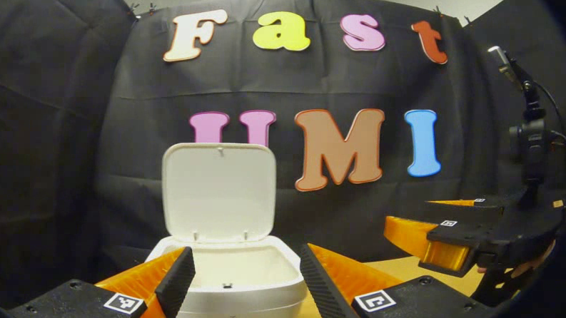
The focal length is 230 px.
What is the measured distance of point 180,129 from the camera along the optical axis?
74.6 cm

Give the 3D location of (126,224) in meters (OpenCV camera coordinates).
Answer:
(-0.595, 0.313, 0.700)

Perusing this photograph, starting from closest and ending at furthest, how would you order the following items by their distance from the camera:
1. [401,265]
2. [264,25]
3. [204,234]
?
[204,234] < [401,265] < [264,25]

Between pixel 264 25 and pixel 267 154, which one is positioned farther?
pixel 264 25

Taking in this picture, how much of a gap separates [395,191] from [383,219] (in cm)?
11.5

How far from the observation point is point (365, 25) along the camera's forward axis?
0.76 meters

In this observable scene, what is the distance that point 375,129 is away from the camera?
73.1 centimetres

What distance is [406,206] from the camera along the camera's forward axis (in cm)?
71.8

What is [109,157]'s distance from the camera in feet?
2.25

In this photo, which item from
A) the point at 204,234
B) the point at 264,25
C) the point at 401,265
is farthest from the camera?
the point at 264,25

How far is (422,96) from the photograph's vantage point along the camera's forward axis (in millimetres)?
724

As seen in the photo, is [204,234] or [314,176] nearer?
[204,234]

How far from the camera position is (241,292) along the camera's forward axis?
0.20m

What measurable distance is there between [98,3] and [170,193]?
866 mm

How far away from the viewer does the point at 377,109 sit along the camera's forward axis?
736mm

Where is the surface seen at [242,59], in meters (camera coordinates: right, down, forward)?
(-0.144, -0.426, 0.765)

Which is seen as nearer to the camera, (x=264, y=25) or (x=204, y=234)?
(x=204, y=234)

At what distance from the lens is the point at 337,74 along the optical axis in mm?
758

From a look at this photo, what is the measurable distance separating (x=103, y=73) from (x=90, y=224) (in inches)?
26.97

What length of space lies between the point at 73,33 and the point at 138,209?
0.78m

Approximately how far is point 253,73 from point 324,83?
0.855 ft

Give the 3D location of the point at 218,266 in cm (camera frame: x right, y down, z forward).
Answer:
(-10.7, 22.6, 35.8)

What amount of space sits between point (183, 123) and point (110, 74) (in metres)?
0.43
